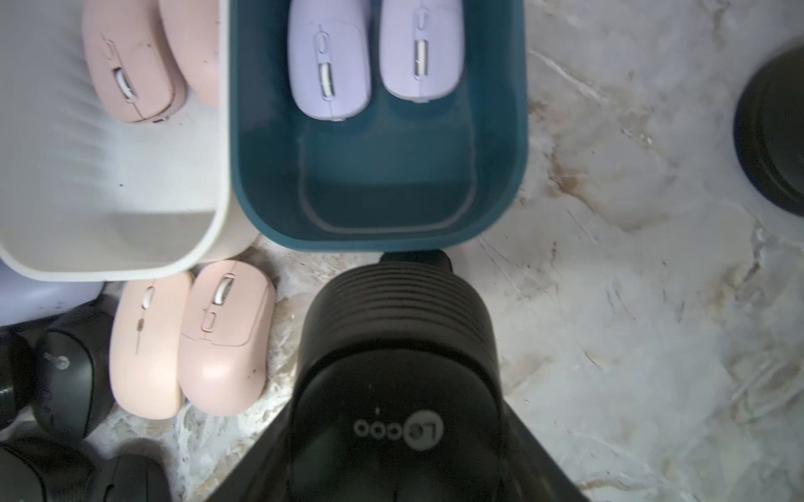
For the fingertips to be even with the teal bin seen at (403, 178), the arm must advance 15.1 centimeters.
For the fingertips to be even with the black mouse seen at (73, 400), the arm must advance 7.4 centimeters.
For the fingertips to be even with the pink mouse seen at (233, 293), the arm must advance 10.0 centimeters.
For the fingertips to be even with the white bin seen at (118, 203), the arm must advance 16.2 centimeters.
The planar move that aligns the end effector with the teal bin seen at (403, 178) is 0.4 centimeters right and 3.8 centimeters up.
Relative to the gripper, the black mouse seen at (73, 400) is on the left.
The sideways correction needed to align the end effector with the white bin seen at (118, 203) is 23.4 centimeters left.
The lateral move that lines the hand up with the pink mouse seen at (233, 293) is 11.5 centimeters left.
